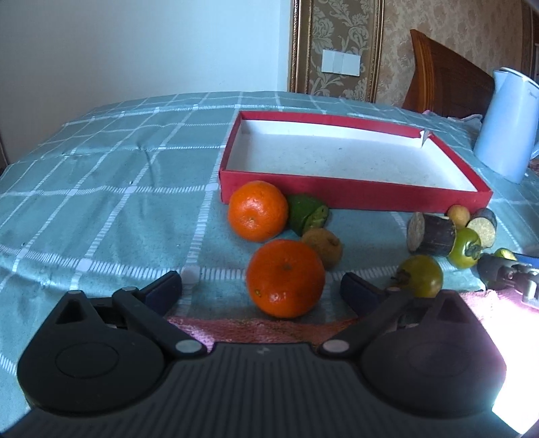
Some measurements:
Find the distance between the red cardboard box lid and the camera. I need it in inches. 11.5 in
I'm curious how wide the orange at <285, 279> is. I need it in inches. 1.7 in
Tell me the distance from the viewpoint to the orange at <285, 279>. I need it in inches. 4.8 in
